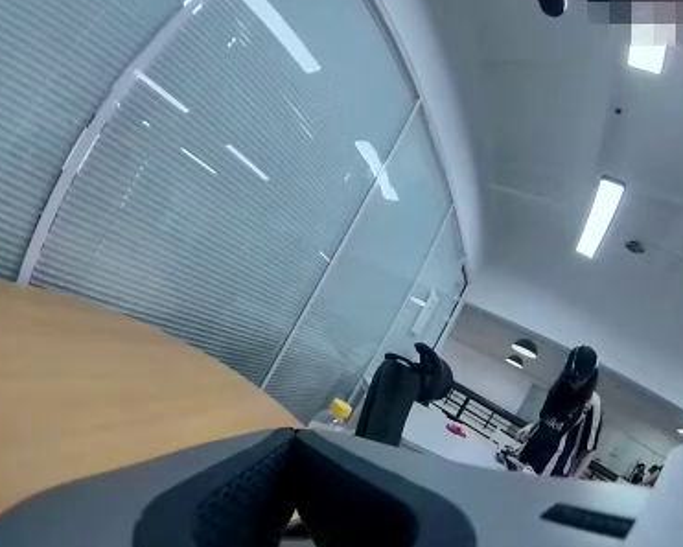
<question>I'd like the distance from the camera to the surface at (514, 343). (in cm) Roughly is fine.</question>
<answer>434</answer>
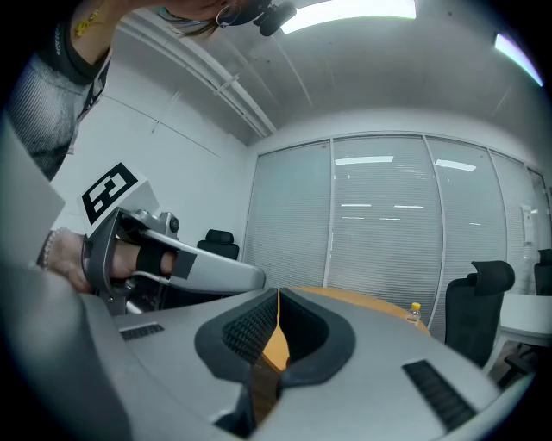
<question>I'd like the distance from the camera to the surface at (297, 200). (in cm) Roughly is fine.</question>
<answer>146</answer>
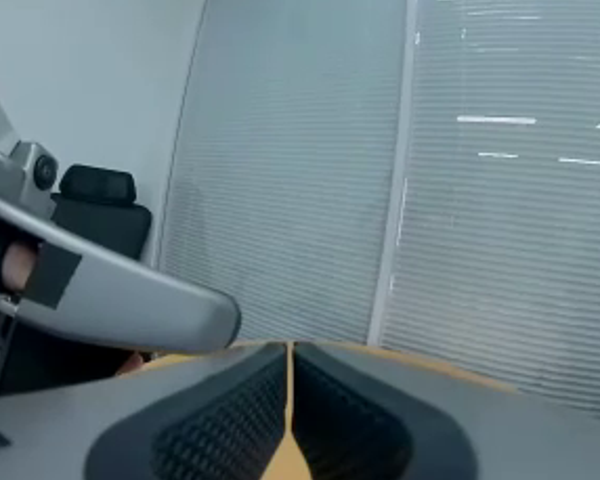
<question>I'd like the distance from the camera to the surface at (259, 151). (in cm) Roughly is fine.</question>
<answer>121</answer>
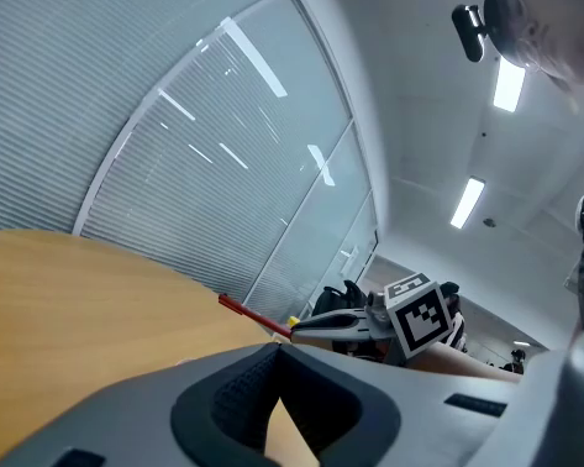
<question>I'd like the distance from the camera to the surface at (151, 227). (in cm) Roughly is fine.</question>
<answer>70</answer>
